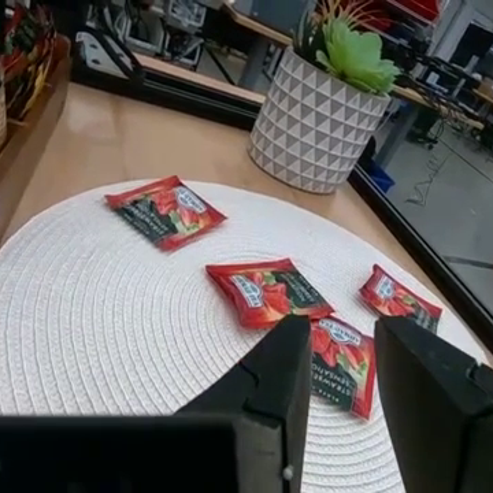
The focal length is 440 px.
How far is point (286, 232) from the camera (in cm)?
40.8
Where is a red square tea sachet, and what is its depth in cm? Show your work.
Pixel: (386, 295)
Edges: (367, 281), (435, 328)
Span in pixels = √((435 - 367)² + (328 - 281)²) = 83 px
Actual span ≈ 7.1 cm
Distance = focal length × actual span / span in pixels = 440 × 7.1 / 83 = 37.6 cm
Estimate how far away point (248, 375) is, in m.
0.07
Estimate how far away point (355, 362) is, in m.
0.29
